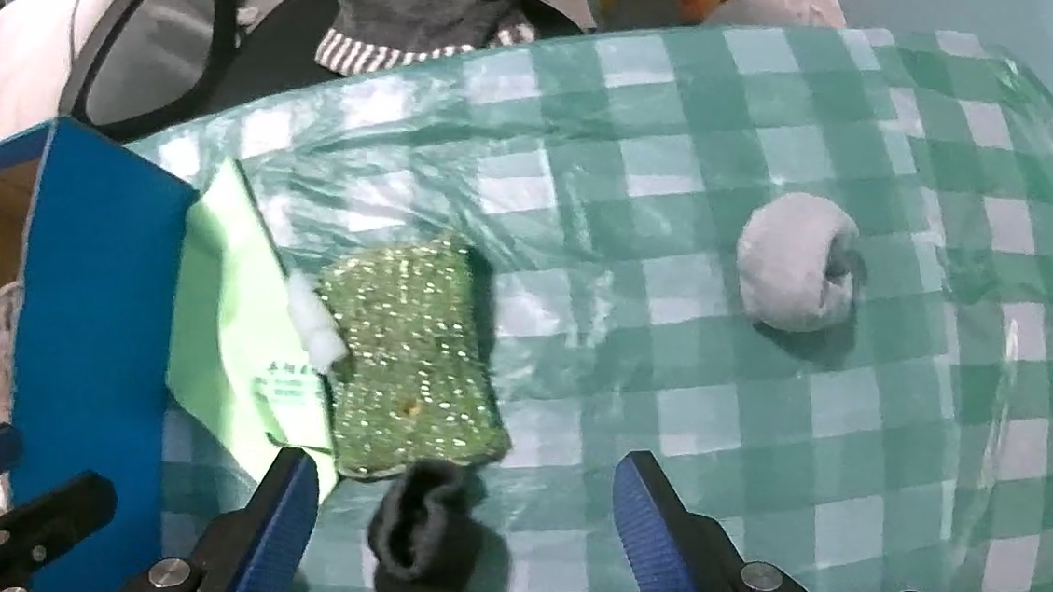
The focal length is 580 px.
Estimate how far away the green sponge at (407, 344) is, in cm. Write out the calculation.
Actual span ≈ 10.3 cm
Edge pixels: (394, 243), (423, 462)
Apparent span = sqrt((423 - 394)^2 + (462 - 243)^2) = 221 px
Distance from the camera = focal length * actual span / apparent span = 580 * 10.3 / 221 = 27.0 cm
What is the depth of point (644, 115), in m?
0.258
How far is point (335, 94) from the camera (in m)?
0.302
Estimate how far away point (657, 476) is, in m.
0.104
